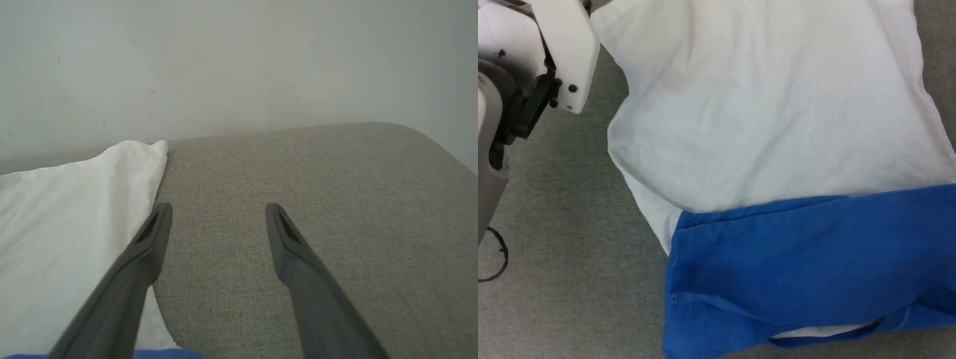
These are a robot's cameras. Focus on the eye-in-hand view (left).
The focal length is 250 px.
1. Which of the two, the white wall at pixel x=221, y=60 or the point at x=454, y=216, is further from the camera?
The white wall at pixel x=221, y=60.
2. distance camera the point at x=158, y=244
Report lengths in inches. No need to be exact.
3 in.
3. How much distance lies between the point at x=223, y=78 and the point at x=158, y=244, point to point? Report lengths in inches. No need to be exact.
17 in.
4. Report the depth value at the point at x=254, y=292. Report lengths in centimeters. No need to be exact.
19 cm.
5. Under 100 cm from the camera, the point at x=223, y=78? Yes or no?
Yes.
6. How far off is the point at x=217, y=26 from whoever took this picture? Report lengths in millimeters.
392 mm.
